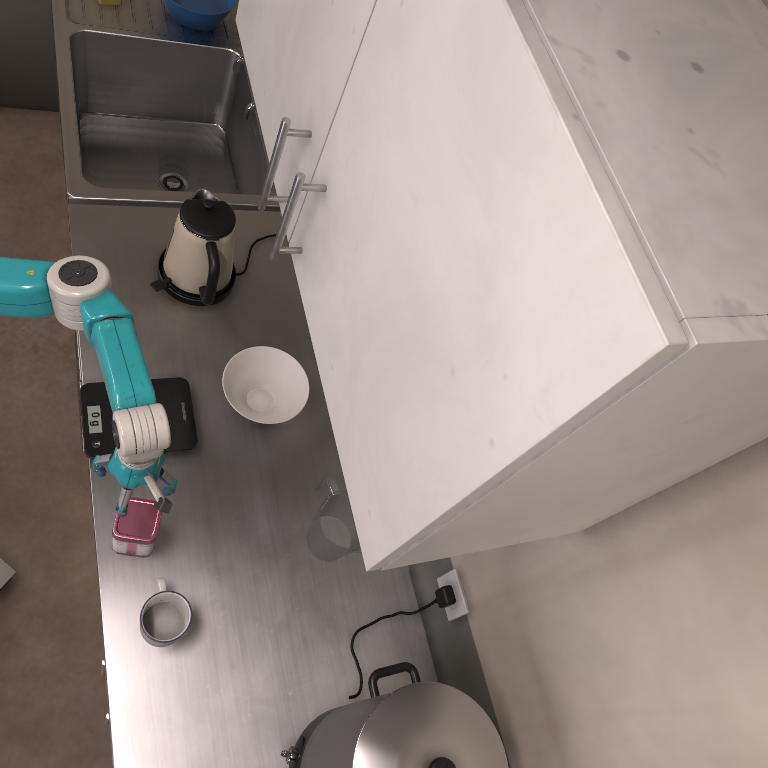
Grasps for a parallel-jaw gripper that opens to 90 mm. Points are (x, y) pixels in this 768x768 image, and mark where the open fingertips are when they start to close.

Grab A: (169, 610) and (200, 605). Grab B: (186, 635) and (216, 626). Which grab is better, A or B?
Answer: A

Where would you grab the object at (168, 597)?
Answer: [[139, 604], [191, 602]]

